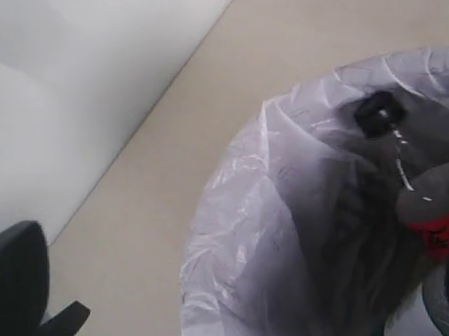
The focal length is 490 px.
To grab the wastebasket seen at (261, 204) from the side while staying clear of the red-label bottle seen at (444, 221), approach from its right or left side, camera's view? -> Left
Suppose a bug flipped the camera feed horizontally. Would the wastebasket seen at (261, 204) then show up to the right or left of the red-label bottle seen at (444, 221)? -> Right
